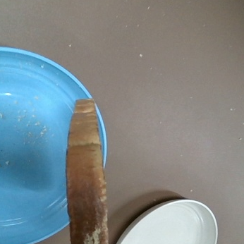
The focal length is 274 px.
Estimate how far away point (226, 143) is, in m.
0.431
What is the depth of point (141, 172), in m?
0.374
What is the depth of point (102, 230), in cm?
12.5
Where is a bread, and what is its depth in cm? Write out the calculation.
Position in the image: (86, 191)
Endpoints: (67, 193), (105, 192)
Apparent span = sqrt((105 - 67)^2 + (193 - 192)^2) = 38 px
Real span: about 1.7 cm
Depth = focal length * real span / apparent span = 274 * 1.7 / 38 = 12.3 cm
